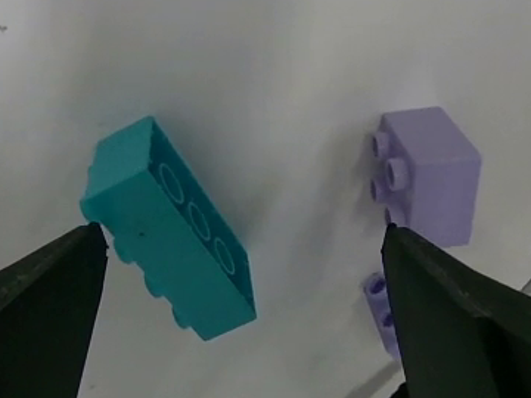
Estimate the distance between the camera and the long teal plastic brick located at (146, 196).
[A] 78 mm
[B] 40 mm
[C] 290 mm
[D] 150 mm
Answer: D
Is the long teal plastic brick located at (146, 196) left or right of the gripper, and by how much?
[A] 25 mm to the left
[B] 25 mm to the right
Answer: A
